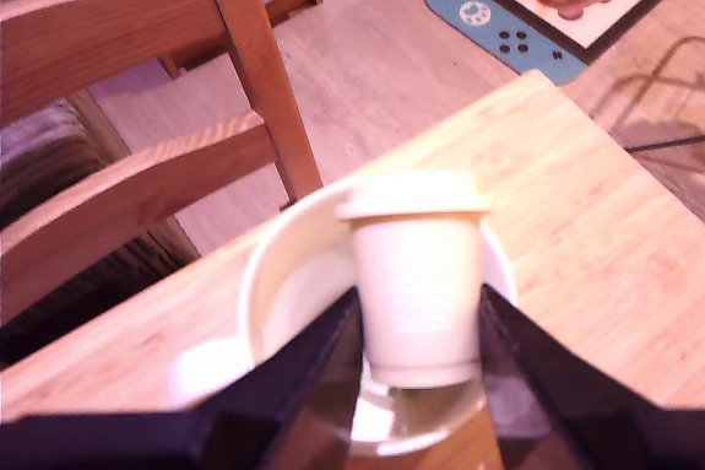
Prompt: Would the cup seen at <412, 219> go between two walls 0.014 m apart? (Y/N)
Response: N

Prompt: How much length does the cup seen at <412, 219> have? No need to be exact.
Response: About 0.04 m

